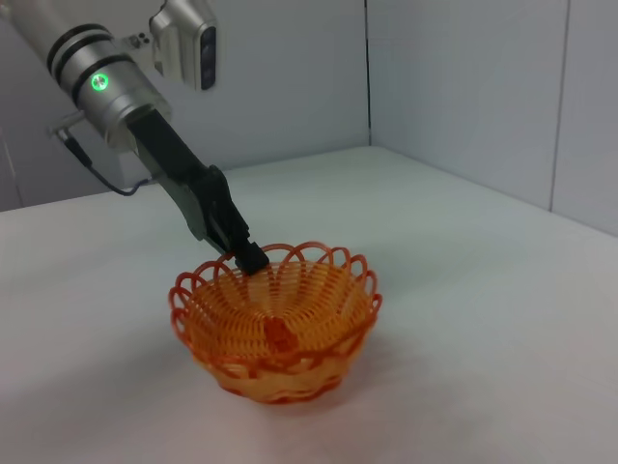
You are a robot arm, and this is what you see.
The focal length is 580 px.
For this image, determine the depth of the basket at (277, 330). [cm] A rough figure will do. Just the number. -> 42
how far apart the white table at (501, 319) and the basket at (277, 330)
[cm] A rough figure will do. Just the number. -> 17
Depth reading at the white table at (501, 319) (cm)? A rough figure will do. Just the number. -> 44
